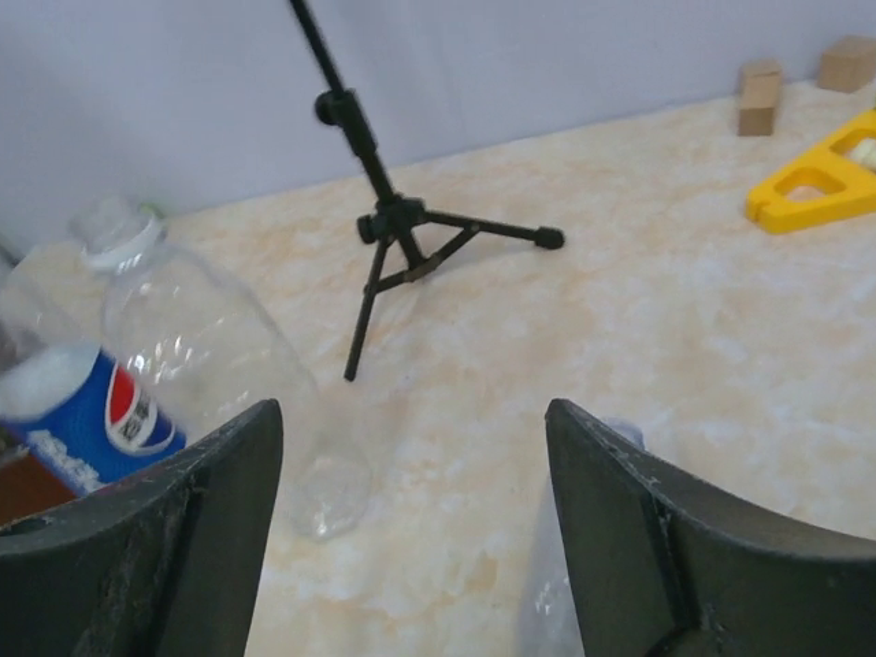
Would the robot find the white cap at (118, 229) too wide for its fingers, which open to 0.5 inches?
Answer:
Yes.
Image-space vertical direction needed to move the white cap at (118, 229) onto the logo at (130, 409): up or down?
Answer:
Down.
